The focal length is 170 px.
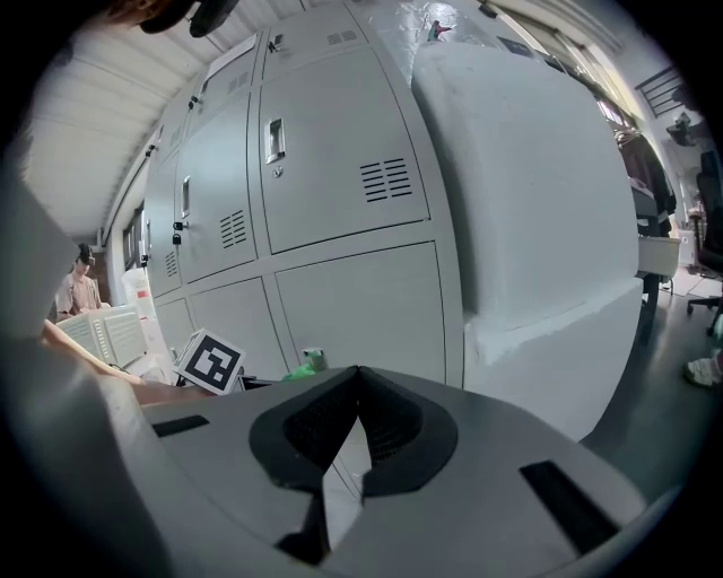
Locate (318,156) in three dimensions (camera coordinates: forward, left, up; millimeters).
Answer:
(236, 73, 215)

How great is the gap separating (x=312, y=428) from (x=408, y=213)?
0.841ft

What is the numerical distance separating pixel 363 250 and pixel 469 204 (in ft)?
0.609

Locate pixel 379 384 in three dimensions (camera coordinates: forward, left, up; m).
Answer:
(0.086, -0.009, -0.054)

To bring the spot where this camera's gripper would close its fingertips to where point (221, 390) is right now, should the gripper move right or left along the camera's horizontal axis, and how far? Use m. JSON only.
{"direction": "left", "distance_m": 0.153}

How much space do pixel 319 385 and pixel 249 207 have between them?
0.333 metres

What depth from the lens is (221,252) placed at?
0.291m

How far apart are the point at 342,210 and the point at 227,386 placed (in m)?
0.281

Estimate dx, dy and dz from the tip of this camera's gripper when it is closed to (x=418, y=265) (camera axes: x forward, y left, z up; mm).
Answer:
(135, -89, 83)

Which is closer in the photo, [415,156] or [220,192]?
[415,156]

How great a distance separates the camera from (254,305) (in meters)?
0.295

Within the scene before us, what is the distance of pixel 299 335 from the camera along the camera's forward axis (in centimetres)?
29.0

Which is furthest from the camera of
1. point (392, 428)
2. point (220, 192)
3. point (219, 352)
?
point (220, 192)

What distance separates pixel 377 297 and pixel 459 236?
0.577 ft

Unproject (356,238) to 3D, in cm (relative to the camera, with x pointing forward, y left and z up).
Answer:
(24.9, 0.9, 7.1)

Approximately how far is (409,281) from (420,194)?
13.0cm

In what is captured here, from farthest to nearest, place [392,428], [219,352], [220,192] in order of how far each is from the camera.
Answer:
[220,192] > [219,352] > [392,428]

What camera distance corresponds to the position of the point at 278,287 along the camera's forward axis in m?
0.282

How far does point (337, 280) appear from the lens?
26.3 centimetres

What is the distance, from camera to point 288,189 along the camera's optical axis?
252 millimetres

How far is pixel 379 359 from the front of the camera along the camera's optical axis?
277 millimetres

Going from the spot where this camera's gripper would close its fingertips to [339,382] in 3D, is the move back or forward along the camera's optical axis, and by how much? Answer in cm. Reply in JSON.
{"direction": "back", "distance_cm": 1.8}

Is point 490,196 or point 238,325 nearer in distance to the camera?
point 490,196

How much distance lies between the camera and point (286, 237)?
0.870 ft

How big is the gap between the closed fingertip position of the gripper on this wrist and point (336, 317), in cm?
17.1

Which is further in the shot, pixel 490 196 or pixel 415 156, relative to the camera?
pixel 415 156

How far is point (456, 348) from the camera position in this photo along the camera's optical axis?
0.254 metres
